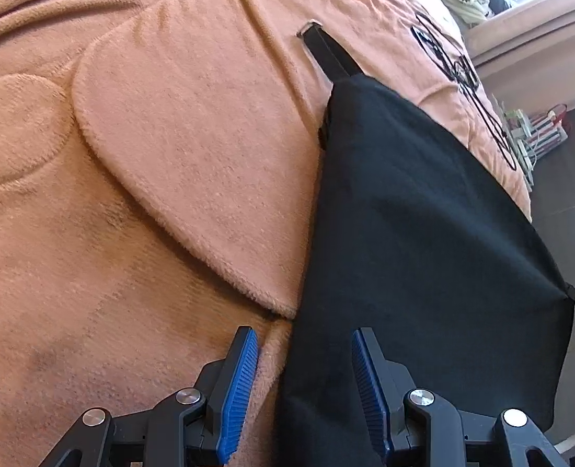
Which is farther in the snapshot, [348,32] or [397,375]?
[348,32]

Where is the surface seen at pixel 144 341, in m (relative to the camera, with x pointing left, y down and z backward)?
(0.048, 0.035, -0.094)

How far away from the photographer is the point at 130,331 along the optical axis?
0.304 feet

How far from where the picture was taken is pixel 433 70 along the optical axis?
374mm

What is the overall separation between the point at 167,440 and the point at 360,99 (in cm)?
20.5

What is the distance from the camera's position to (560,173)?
1180 millimetres

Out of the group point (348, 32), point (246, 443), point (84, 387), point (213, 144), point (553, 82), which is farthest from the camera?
point (553, 82)

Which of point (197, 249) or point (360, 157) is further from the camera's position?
point (360, 157)

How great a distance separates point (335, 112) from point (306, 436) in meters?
0.177

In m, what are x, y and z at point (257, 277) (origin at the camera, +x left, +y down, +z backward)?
(0.012, 0.018, -0.128)

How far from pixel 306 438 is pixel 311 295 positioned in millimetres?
62

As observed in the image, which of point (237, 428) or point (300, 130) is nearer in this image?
point (237, 428)

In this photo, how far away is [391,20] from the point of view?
13.08 inches

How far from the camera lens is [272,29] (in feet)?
0.621

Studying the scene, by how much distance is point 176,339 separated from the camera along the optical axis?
0.334ft

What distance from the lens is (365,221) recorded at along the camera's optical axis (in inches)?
6.34

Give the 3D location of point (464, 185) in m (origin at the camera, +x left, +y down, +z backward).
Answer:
(-0.142, -0.040, -0.228)

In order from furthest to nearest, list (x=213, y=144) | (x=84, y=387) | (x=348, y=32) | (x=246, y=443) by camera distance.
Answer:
(x=348, y=32) → (x=213, y=144) → (x=246, y=443) → (x=84, y=387)

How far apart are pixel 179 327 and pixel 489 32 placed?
1592 mm

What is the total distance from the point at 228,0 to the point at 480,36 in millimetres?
1442

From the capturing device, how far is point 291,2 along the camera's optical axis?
229 millimetres

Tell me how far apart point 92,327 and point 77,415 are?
30 millimetres

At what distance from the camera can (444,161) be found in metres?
0.222
